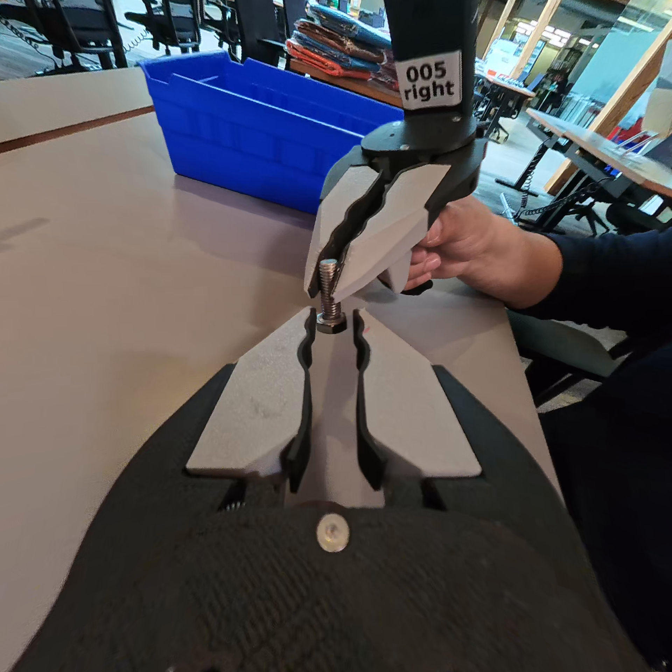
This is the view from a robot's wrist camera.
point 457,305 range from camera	31.5 cm
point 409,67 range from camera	17.1 cm
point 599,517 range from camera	23.5 cm
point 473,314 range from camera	31.0 cm
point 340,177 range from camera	17.9 cm
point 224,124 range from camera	29.9 cm
